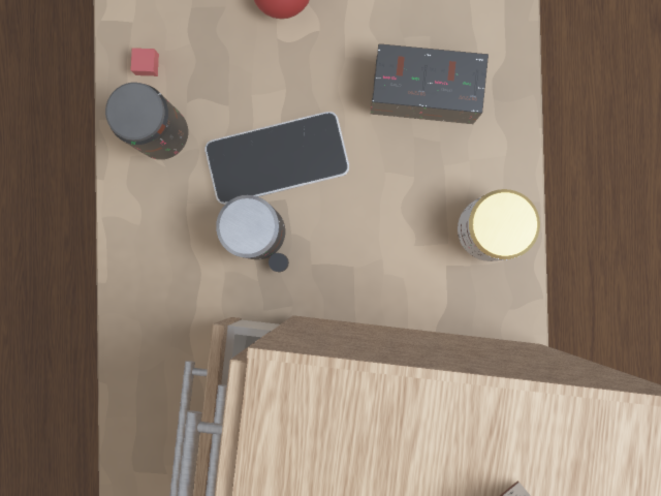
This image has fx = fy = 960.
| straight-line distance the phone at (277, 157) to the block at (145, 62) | 18.8cm |
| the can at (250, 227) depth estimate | 99.9cm |
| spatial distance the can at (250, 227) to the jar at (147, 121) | 15.2cm |
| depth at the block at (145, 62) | 110.3cm |
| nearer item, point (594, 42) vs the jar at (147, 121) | the jar at (147, 121) |
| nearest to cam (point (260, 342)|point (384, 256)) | point (260, 342) |
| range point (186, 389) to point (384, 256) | 27.6cm |
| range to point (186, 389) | 102.4cm |
